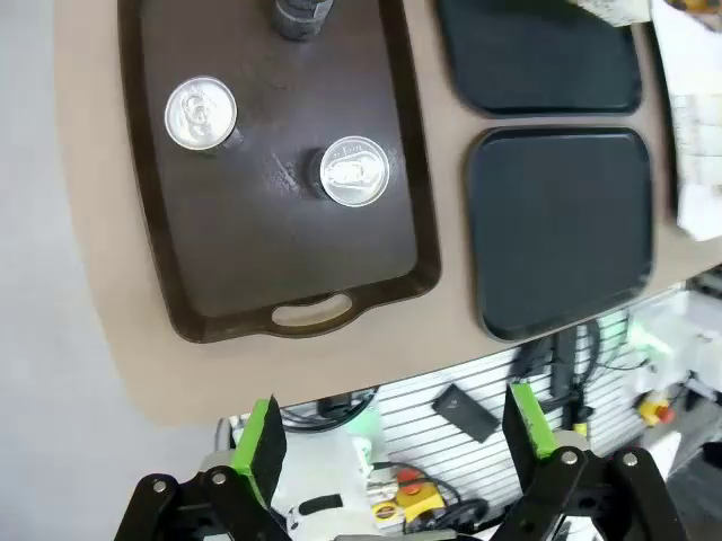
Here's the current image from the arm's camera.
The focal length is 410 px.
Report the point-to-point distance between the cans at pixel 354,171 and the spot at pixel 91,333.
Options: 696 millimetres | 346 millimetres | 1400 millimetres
696 millimetres
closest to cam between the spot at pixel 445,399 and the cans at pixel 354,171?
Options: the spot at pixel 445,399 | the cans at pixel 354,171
the cans at pixel 354,171
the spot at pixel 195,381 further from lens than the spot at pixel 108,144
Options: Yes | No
Yes
